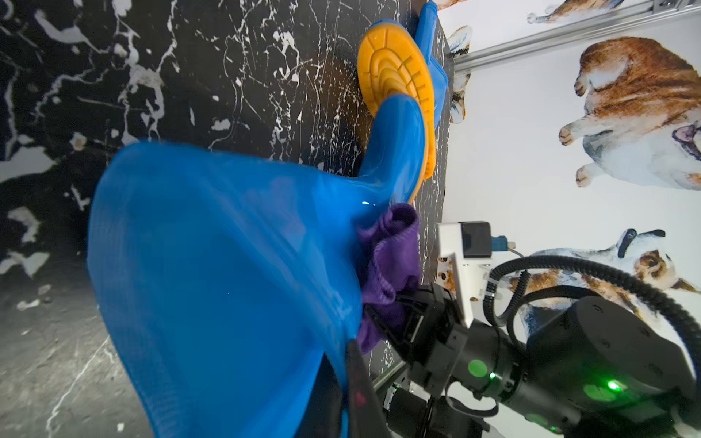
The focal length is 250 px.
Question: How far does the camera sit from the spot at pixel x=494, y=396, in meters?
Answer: 0.23 m.

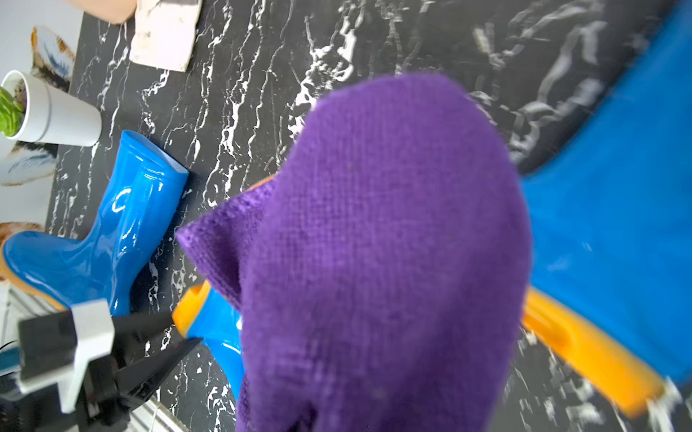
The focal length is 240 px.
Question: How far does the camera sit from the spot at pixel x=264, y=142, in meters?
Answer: 0.31 m.

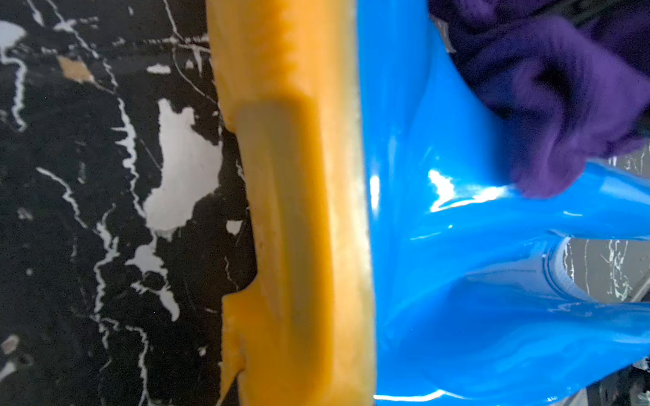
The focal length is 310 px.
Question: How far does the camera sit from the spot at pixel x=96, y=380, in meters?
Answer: 0.09 m.

